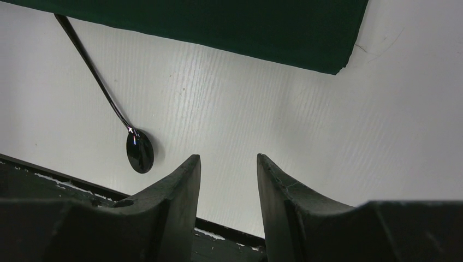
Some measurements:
(1) What's the remaining forward stroke to the spoon at (x=138, y=146)? In millimetres, please.
Solution: 83 mm.
(2) If the gripper were to line up with the spoon at (x=138, y=146), would it shift left or right?
Solution: Left.
